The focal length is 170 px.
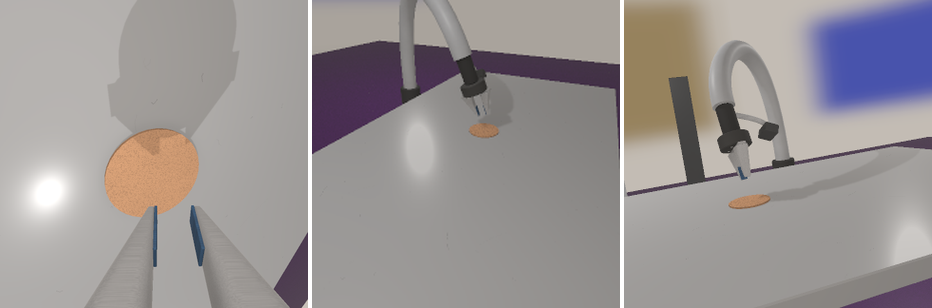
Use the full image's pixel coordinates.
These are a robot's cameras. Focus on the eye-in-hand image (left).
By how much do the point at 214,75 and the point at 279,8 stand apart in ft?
0.274

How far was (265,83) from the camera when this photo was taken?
0.573 ft

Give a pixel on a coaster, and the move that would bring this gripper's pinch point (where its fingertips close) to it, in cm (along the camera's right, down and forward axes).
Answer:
(151, 171), offset (-1.6, -2.6, 4.4)

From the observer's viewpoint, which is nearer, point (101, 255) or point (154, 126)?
point (154, 126)

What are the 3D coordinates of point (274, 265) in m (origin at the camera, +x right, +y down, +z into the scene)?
(0.281, 0.258, 0.383)

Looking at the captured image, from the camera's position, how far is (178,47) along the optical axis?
0.438 feet

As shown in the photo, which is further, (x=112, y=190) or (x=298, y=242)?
(x=298, y=242)

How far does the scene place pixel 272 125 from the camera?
203mm

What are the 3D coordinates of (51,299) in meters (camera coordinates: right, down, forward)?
(-0.112, 0.159, 0.192)

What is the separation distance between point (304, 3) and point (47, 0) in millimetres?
218

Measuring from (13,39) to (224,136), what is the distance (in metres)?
0.185

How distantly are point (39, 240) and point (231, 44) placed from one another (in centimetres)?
24.6

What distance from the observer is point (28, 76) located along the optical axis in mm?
112

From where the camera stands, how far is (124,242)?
196mm

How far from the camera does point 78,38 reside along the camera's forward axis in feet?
0.368

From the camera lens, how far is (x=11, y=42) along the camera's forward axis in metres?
0.103

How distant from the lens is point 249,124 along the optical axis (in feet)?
0.621

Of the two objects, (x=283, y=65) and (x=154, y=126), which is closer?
(x=154, y=126)
